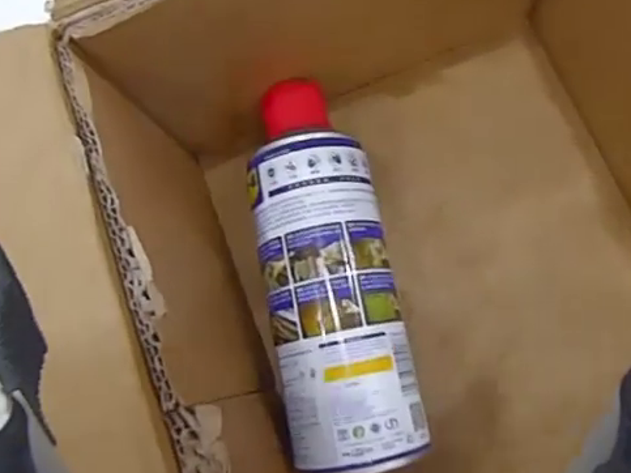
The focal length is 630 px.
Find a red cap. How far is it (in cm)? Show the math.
Pixel: (294, 106)
Edge pixels: (261, 113), (325, 100)
Size in the image = sqrt((325 - 261)^2 + (113 - 100)^2) = 65 px
Actual size: about 3.4 cm
Distance = focal length * actual size / size in the image = 630 * 3.4 / 65 = 33.0 cm
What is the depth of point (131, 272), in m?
0.21
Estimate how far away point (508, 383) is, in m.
0.33
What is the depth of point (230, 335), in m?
0.29
